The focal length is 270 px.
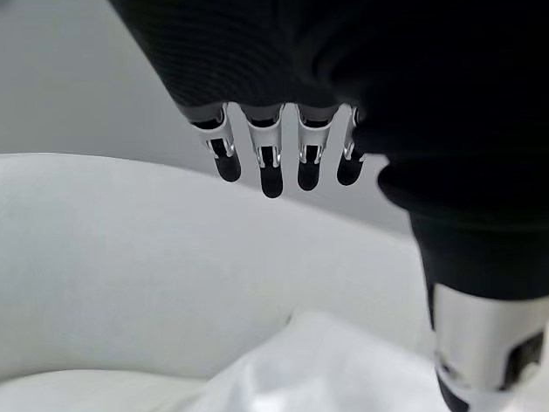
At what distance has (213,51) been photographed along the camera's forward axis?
0.07 metres

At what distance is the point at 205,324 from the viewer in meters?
0.36

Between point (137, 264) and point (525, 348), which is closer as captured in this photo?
point (525, 348)

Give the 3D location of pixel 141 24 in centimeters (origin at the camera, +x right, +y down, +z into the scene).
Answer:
(-2.9, -4.0, 6.4)

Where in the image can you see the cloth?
(329,371)

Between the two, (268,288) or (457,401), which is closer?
(457,401)

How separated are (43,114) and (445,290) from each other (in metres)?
0.59

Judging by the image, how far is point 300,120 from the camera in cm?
14.9

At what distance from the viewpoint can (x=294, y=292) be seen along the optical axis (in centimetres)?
40.5

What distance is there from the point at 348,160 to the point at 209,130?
0.09m

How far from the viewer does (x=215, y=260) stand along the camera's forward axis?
0.40 metres

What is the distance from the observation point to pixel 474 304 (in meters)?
0.06

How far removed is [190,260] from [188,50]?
358 millimetres

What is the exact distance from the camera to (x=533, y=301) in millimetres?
53

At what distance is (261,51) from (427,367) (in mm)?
334

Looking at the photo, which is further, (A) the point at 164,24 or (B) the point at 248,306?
(B) the point at 248,306

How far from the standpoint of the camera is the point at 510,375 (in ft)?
0.19

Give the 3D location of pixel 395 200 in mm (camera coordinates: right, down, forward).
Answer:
(27, -1, 61)
